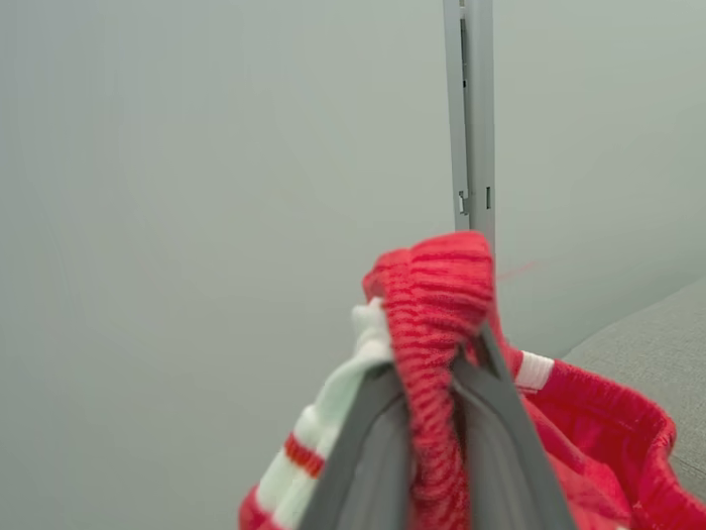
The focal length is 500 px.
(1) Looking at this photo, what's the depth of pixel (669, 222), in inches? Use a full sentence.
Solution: The camera sees pixel (669, 222) at a depth of 39.1 inches.
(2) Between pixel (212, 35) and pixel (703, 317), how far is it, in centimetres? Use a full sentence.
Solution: The estimated distance from pixel (212, 35) to pixel (703, 317) is 63.0 centimetres.
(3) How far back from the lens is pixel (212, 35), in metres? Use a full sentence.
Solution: Pixel (212, 35) appears at a camera distance of 0.522 metres.
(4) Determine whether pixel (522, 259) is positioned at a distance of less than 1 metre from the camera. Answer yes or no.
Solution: yes
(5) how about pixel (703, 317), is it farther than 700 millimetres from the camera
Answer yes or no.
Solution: no
